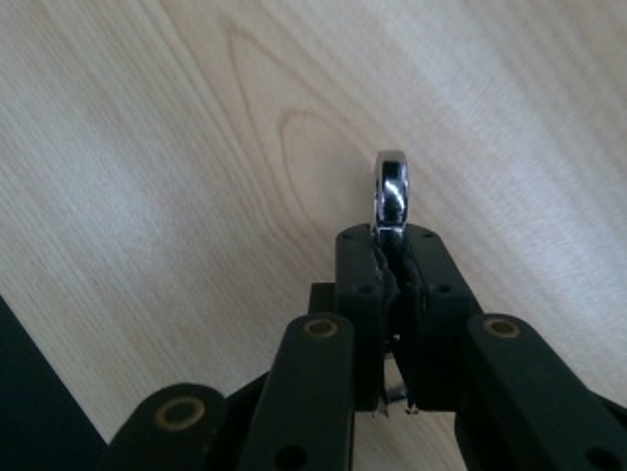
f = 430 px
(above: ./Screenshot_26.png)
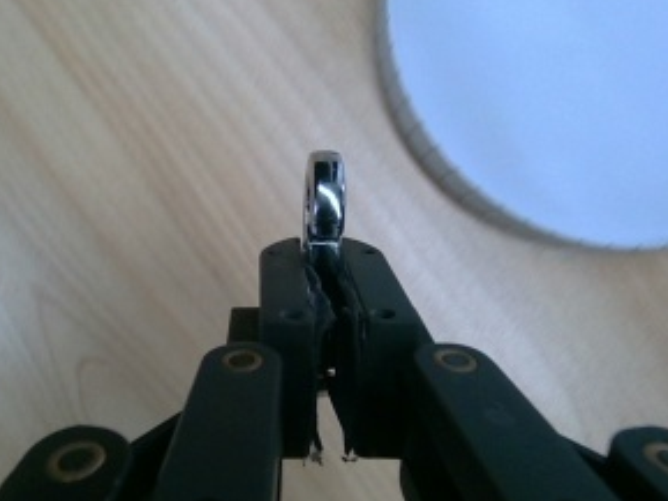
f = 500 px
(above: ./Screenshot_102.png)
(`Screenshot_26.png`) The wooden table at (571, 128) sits 0.110m from the camera.
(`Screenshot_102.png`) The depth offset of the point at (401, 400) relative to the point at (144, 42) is -0.101m.
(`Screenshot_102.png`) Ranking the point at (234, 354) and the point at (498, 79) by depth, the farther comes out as the point at (498, 79).
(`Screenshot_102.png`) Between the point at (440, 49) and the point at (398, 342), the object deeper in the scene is the point at (440, 49).
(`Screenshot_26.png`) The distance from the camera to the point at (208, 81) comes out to 0.122m.
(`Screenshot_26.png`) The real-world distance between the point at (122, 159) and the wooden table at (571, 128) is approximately 0.126m.
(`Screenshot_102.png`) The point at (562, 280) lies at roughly 0.196m from the camera.
